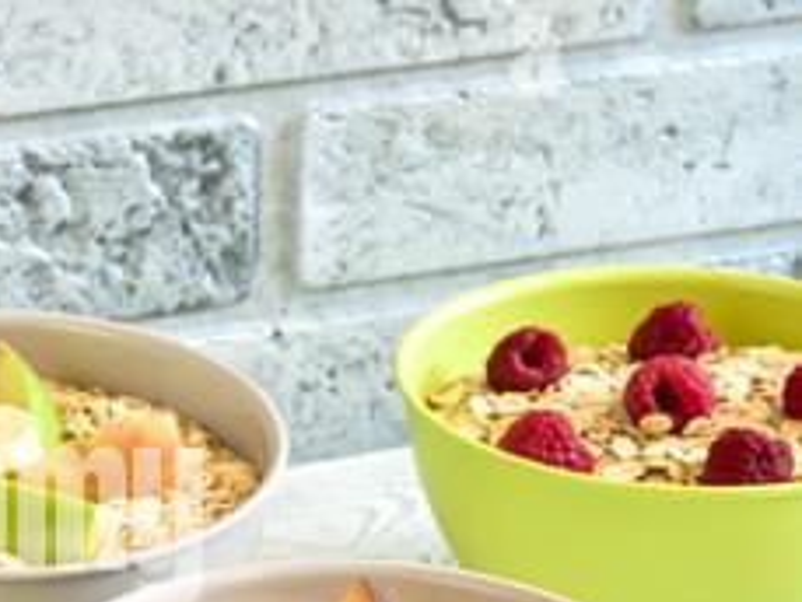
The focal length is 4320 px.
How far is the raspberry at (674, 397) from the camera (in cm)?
106.7
